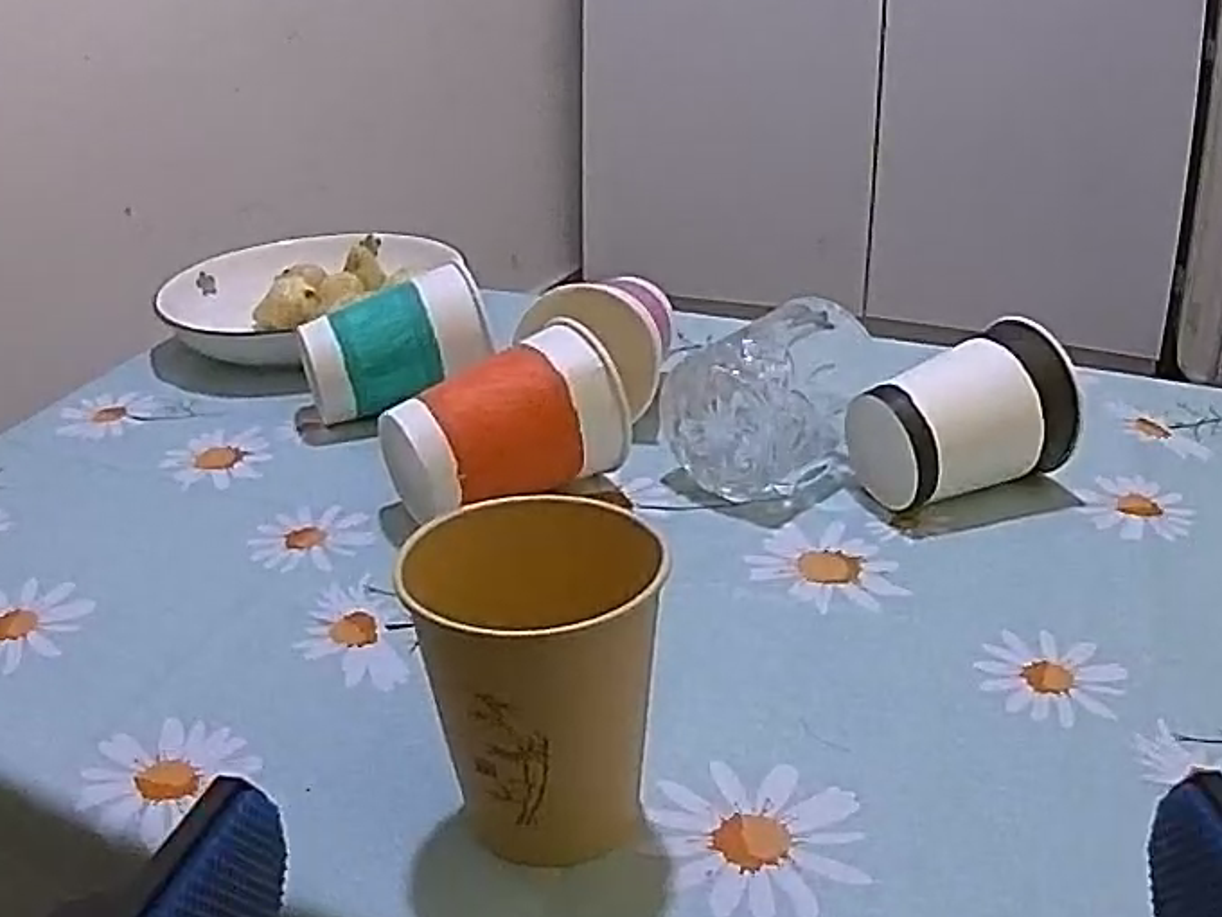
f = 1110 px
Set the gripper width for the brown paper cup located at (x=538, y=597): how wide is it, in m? 0.057 m
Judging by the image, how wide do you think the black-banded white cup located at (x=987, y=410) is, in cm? 6.2 cm
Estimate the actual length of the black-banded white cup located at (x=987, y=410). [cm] 10.9 cm
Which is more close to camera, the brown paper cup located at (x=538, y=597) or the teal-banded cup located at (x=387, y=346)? The brown paper cup
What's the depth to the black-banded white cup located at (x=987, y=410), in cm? 46.5 cm
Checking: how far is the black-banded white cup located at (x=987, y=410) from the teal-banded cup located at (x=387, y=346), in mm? 289 mm
